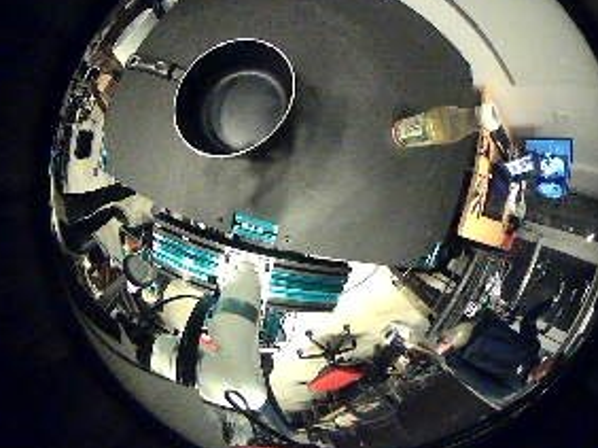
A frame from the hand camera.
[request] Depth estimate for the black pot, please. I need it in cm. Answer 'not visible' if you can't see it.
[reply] 24.7
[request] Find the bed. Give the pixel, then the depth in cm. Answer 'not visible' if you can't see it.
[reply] not visible
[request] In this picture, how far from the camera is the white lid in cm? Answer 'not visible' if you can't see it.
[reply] not visible
